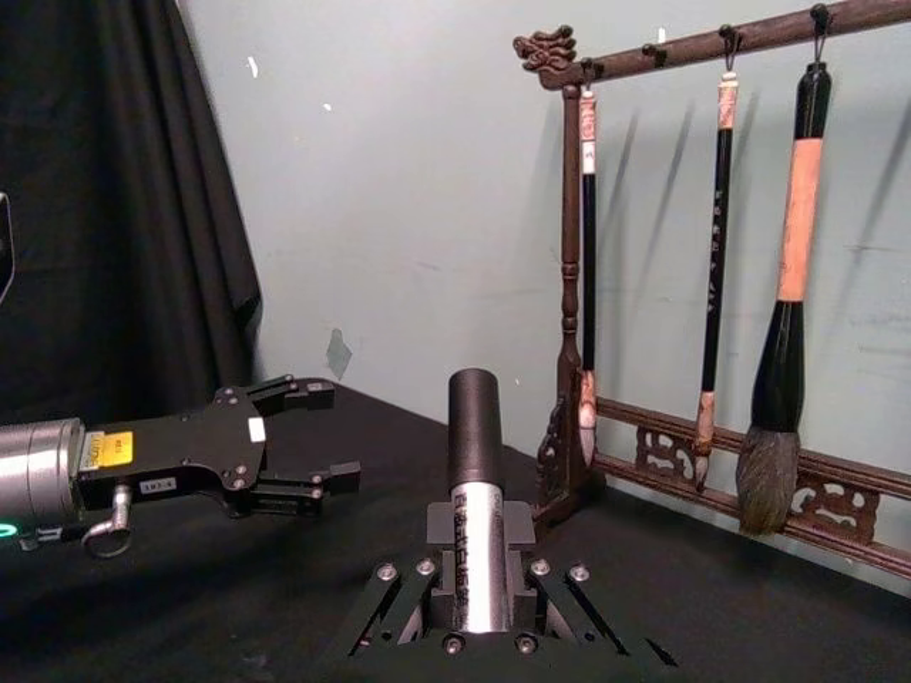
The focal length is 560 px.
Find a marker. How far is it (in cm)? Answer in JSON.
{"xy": [476, 491], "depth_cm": 15.5}
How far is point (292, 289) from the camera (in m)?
0.868
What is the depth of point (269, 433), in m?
0.665
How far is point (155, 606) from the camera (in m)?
0.384
